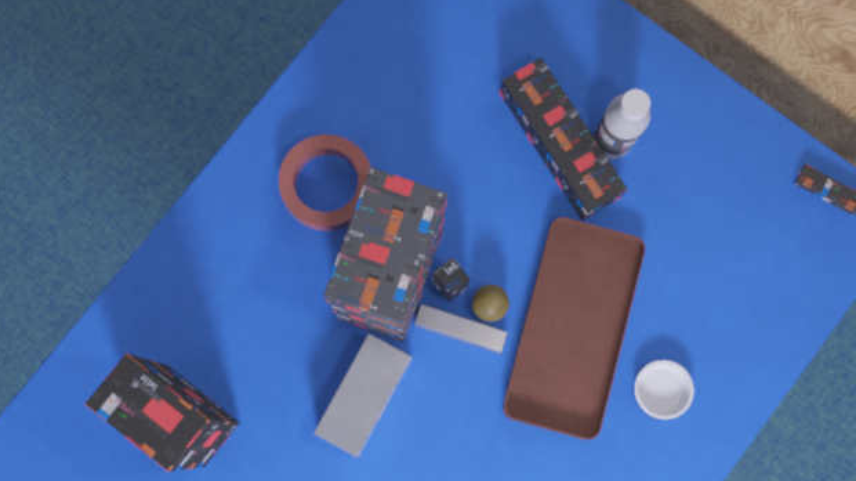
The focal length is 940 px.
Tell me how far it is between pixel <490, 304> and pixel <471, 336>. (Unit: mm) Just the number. 43
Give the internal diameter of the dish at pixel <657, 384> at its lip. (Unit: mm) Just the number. 60
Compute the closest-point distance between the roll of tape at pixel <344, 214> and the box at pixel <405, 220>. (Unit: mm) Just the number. 13
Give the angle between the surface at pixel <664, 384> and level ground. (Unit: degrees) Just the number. 0
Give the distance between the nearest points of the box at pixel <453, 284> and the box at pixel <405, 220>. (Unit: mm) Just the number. 8
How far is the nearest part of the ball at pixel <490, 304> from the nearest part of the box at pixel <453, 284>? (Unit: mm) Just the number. 11
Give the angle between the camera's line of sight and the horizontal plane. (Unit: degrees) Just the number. 78
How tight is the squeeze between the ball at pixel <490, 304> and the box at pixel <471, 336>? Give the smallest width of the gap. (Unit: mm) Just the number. 6
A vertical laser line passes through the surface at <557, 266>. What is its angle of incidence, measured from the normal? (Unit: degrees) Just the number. 0
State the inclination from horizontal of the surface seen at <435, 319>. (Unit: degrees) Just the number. 1
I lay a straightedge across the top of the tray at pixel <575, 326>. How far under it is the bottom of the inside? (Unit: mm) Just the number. 16
